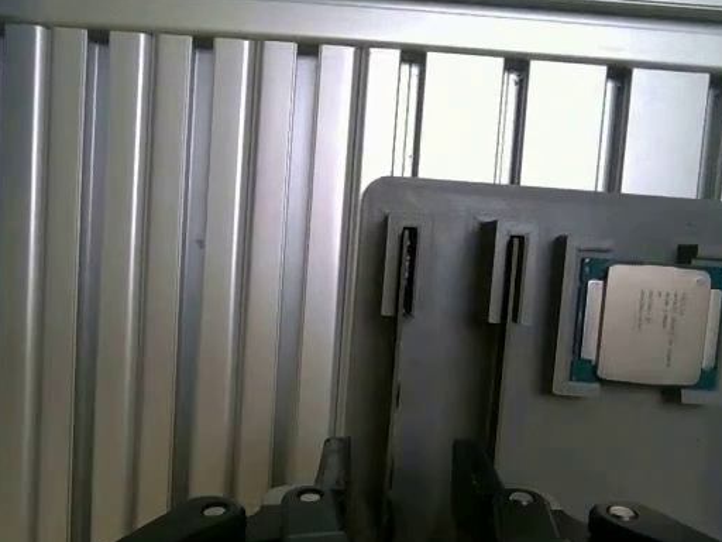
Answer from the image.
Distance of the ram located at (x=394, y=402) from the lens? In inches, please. approximately 8.1 in
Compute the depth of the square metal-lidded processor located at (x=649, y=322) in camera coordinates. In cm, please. approximately 19.5 cm
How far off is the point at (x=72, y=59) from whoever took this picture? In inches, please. approximately 8.4 in
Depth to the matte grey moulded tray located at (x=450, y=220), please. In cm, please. approximately 20.9 cm
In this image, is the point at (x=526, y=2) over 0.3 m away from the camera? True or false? false
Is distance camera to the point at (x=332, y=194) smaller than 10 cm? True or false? false
